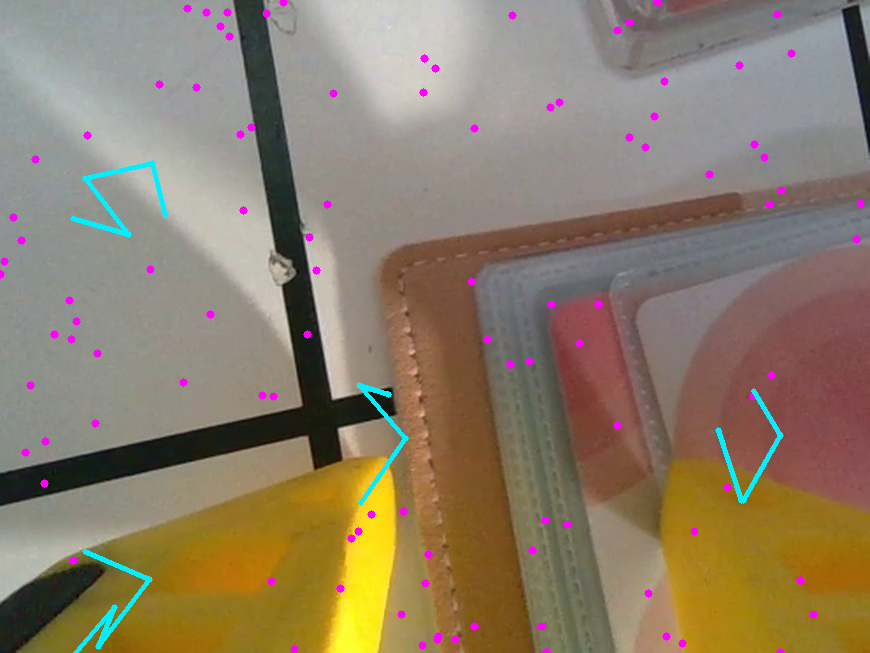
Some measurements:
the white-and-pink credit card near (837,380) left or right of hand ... Right
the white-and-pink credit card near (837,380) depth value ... 10.0 centimeters
